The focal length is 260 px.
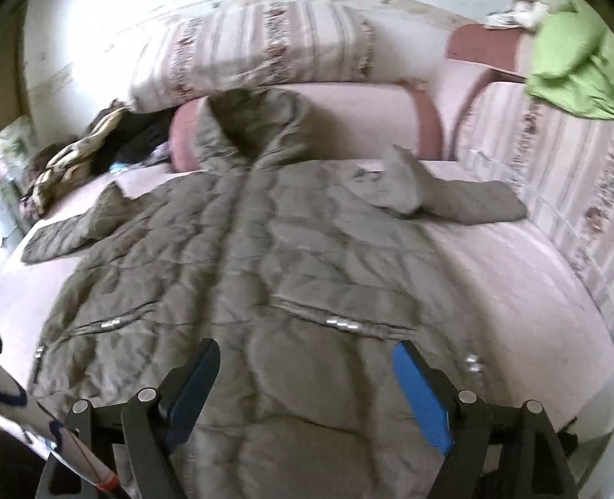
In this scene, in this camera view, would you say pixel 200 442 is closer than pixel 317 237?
Yes

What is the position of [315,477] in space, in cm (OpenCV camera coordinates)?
(0.5, 14.5, 11.9)

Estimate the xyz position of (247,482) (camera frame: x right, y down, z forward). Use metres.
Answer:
(-0.039, 0.148, 0.113)

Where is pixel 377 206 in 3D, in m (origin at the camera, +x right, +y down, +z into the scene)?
(0.108, -0.068, 0.388)

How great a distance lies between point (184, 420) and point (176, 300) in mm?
201

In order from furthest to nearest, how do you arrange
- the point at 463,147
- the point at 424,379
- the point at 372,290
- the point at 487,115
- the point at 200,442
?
the point at 463,147 → the point at 487,115 → the point at 372,290 → the point at 200,442 → the point at 424,379

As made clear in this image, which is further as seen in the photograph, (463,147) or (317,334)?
(463,147)

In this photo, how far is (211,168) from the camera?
518 mm

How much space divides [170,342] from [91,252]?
0.232 m

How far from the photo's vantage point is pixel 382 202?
38.5cm

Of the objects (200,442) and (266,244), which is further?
(266,244)

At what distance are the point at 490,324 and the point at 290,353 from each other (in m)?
0.243

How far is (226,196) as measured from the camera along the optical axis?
42.9cm

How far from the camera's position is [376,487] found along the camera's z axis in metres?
0.116

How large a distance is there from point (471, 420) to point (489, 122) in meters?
0.766

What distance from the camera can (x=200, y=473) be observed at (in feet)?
0.382

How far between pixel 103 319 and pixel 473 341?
381 millimetres

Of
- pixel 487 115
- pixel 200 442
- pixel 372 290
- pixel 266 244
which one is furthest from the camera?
pixel 487 115

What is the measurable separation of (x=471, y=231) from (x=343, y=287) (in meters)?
0.306

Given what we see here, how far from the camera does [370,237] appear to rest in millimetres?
321

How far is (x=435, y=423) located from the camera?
58 millimetres

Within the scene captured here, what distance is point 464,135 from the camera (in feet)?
2.042

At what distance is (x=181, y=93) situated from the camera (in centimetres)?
62.4
